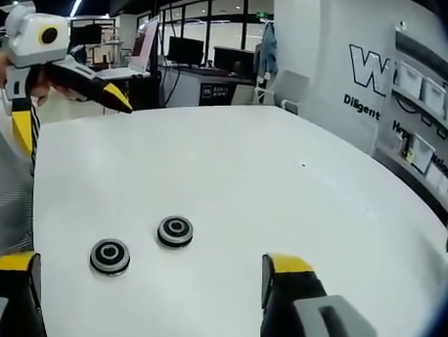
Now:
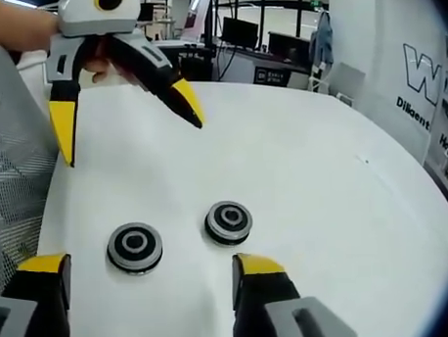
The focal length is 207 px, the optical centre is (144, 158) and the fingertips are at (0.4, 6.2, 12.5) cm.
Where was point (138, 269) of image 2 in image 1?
[114, 270]
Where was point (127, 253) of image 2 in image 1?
[105, 259]
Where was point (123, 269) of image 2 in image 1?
[103, 272]
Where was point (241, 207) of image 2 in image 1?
[183, 219]
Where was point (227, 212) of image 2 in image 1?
[173, 223]
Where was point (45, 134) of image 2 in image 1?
[18, 173]
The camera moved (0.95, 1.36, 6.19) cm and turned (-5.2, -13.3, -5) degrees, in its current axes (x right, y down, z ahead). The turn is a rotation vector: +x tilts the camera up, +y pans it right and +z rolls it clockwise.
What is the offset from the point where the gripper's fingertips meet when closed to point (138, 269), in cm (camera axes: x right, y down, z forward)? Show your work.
In image 1: (114, 270)
Lens distortion: too large to triangulate
Depth ≈ 13.5 cm
Right of the camera ≈ -0.5 cm
Down from the camera ≈ 8.0 cm
Offset = (right, down, depth) − fingertips = (-0.5, 8.0, 13.5) − (0.4, 6.2, 12.5) = (-0.9, 1.8, 1.0) cm
If I closed now, would that point be between the fingertips? maybe
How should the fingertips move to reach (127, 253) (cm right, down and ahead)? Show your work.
In image 1: (105, 259)
Lens distortion: too large to triangulate
Depth ≈ 14.2 cm
Right of the camera ≈ -1.3 cm
Down from the camera ≈ 7.0 cm
Offset = (right, down, depth) − fingertips = (-1.3, 7.0, 14.2) − (0.4, 6.2, 12.5) = (-1.7, 0.8, 1.7) cm
If I closed now, would that point be between the fingertips? no
